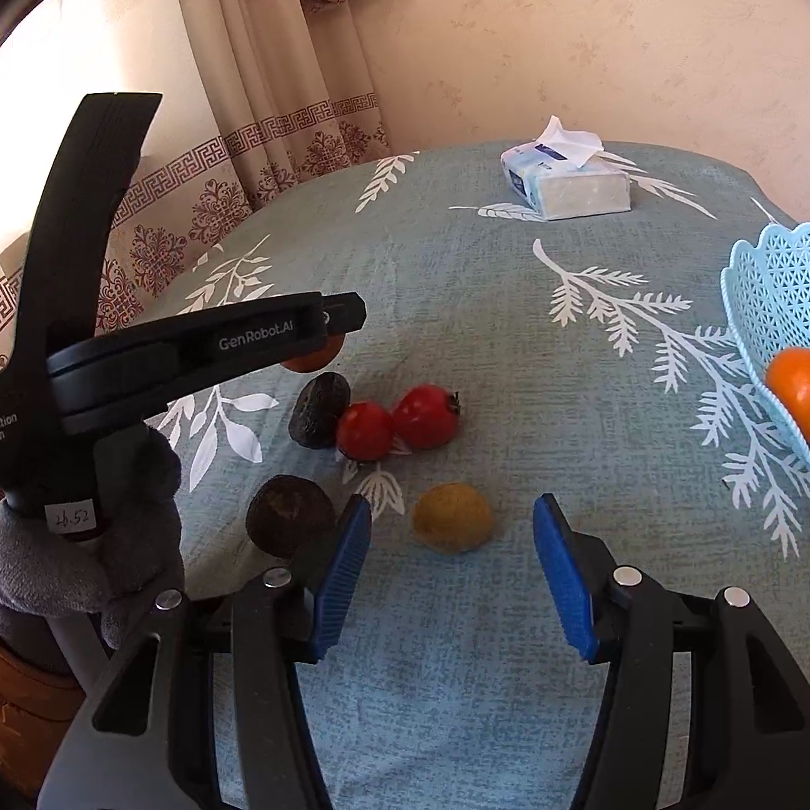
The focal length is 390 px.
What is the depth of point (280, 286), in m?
0.323
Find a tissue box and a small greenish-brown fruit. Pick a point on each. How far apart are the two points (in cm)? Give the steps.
Tissue box: pixel (558, 188), depth ~ 28.1 cm
Small greenish-brown fruit: pixel (451, 521), depth ~ 13.2 cm
Gap in the image plane ~ 24.6 cm
Depth gap = 28.1 - 13.2 = 14.9 cm
Total distance = sqrt(gap in the image plane**2 + depth gap**2) = sqrt(24.6**2 + 14.9**2) = 28.8 cm
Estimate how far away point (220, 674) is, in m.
0.113
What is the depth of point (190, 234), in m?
0.505
